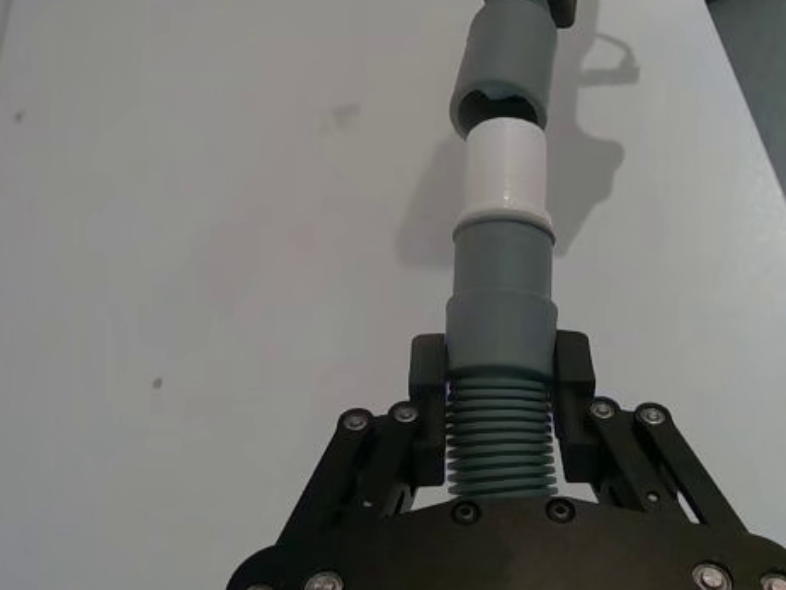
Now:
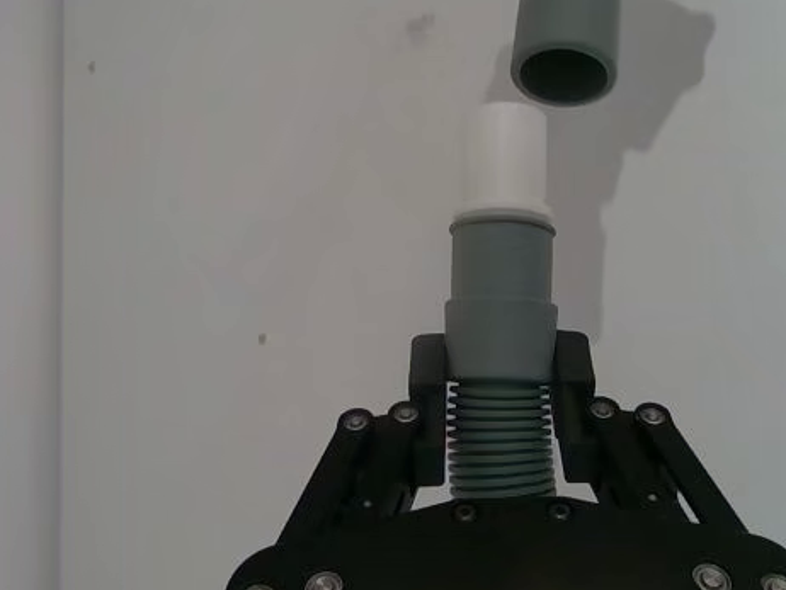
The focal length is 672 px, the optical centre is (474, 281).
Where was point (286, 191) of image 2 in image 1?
[214, 247]
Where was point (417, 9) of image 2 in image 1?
[356, 103]
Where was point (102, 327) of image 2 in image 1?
[4, 361]
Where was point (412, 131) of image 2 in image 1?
[339, 204]
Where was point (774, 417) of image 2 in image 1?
hidden
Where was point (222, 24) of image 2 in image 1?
[173, 97]
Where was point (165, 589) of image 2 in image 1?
out of view
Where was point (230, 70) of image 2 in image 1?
[175, 137]
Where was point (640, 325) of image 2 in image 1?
hidden
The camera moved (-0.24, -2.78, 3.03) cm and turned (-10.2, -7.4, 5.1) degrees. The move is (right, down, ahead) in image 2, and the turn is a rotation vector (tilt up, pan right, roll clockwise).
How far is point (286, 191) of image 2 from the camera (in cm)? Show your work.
Same point in image 1: (214, 247)
Lens distortion: small
Without the rotation = (214, 247) rotated by (10.2, 7.4, -5.1) degrees = (298, 148)
Disparity in y = 148 - 191 = -43 px
Pixels from centre = 148 - 281 = -133 px
Depth = (focal length * move down - pixels from centre * move ahead) / disparity = (672 * (-2.78) - (-133) * 3.03) / (-43) = (-1868.16 - (-402.99)) / (-43) = -1465.17 / (-43) = 34.1 cm
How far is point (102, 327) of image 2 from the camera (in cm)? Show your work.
Same point in image 1: (4, 361)
Lens distortion: small
Without the rotation = (4, 361) rotated by (10.2, 7.4, -5.1) degrees = (130, 274)
Disparity in y = 274 - 327 = -53 px
Pixels from centre = 274 - 281 = -7 px
Depth = (focal length * move down - pixels from centre * move ahead) / disparity = (672 * (-2.78) - (-7) * 3.03) / (-53) = (-1868.16 - (-21.21)) / (-53) = -1846.95 / (-53) = 34.8 cm
